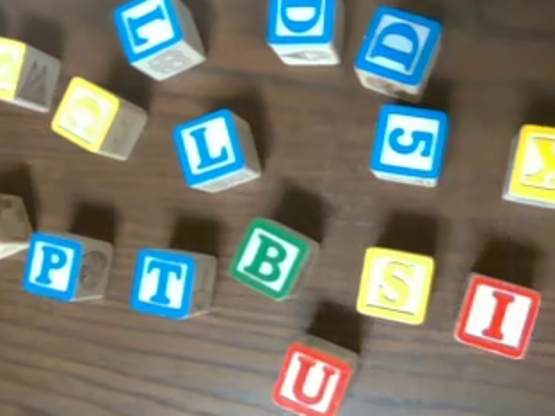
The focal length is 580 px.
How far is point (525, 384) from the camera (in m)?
0.272
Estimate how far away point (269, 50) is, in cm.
29.8
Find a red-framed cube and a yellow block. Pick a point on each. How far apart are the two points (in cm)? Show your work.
Red-framed cube: at (500, 303), depth ≈ 24.6 cm
Yellow block: at (397, 272), depth ≈ 25.5 cm
Offset in the image plane ≈ 4.5 cm
Depth offset = 25.5 - 24.6 = 0.9 cm
Straight-line distance = √(offset in the image plane² + depth offset²) = √(4.5² + 0.9²) = 4.6 cm
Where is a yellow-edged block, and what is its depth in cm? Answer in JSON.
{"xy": [552, 166], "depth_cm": 24.1}
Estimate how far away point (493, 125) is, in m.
0.275
